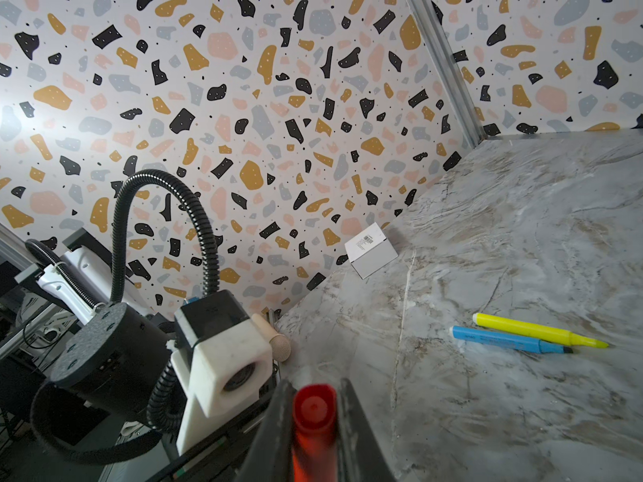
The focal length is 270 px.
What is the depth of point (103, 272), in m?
0.342
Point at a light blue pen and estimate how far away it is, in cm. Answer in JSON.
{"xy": [506, 338], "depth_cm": 31.5}
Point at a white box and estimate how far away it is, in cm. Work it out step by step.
Position in the image: (371, 249)
Opposite edges: (351, 263), (387, 238)
Apparent size = √((387 − 351)² + (263 − 238)²) = 44 px
Actual size ≈ 8.9 cm
Distance = focal length × actual size ÷ apparent size = 270 × 8.9 ÷ 44 = 54.6 cm
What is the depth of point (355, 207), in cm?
74.0
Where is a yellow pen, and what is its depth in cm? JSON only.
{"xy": [535, 330], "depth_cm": 30.3}
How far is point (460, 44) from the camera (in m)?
0.620
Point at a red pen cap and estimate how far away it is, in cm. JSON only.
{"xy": [314, 413], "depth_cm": 7.6}
